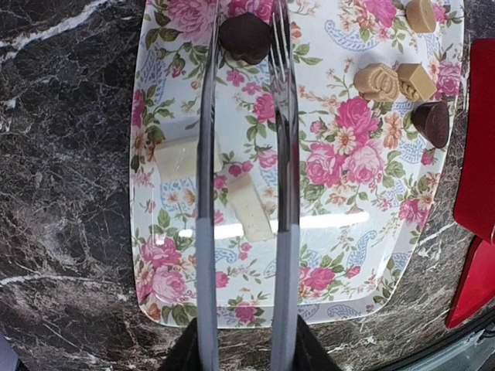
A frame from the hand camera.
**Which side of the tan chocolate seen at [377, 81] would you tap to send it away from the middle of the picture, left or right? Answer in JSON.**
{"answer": "left"}

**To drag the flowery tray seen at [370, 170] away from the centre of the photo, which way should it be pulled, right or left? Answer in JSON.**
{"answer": "right"}

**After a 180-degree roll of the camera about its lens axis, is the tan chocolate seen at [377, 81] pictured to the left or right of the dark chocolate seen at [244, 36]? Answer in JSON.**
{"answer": "left"}

